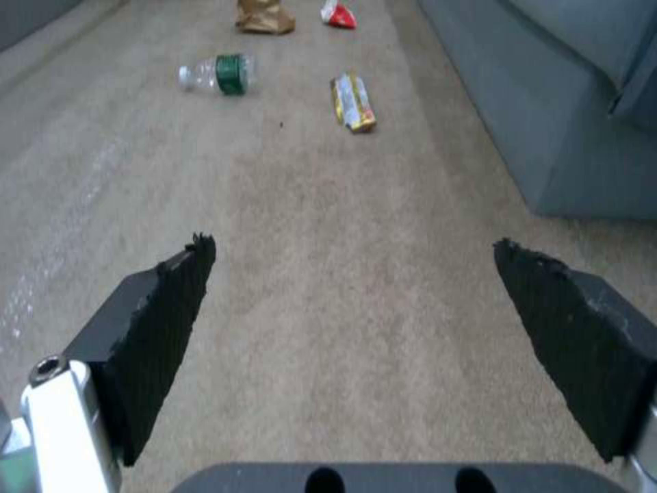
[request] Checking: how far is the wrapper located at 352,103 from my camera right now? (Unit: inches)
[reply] 27.7
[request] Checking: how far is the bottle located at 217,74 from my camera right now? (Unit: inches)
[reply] 29.0
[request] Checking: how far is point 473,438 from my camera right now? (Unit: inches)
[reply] 13.0
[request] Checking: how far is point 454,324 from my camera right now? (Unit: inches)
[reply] 16.1
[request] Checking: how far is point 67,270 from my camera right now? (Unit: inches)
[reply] 17.7
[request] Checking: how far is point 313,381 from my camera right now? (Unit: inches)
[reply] 14.2
